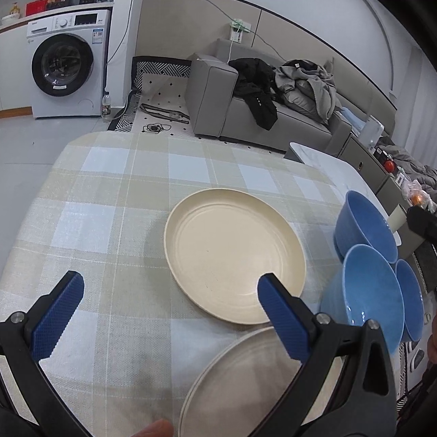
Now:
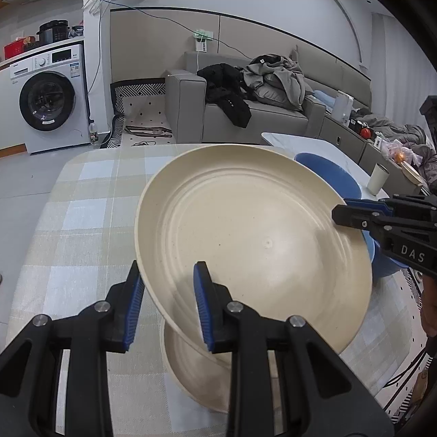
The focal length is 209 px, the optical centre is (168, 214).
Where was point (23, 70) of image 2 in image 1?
[42, 29]
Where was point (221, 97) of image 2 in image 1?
[249, 93]
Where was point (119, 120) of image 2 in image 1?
[135, 96]
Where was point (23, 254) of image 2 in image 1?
[9, 232]
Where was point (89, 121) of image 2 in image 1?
[104, 93]
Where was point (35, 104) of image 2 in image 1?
[49, 66]
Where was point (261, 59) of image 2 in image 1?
[296, 63]
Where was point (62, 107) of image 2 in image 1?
[76, 74]
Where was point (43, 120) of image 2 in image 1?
[54, 85]
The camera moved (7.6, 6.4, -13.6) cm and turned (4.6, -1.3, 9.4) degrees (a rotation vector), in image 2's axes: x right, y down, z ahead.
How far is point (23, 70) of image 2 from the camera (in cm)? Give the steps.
In image 1: (42, 29)
Lens distortion: too large to triangulate
Depth by eye ≈ 133.7 cm
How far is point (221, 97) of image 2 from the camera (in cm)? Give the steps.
In image 1: (249, 93)
Lens distortion: too large to triangulate
Depth by eye ≈ 155.7 cm
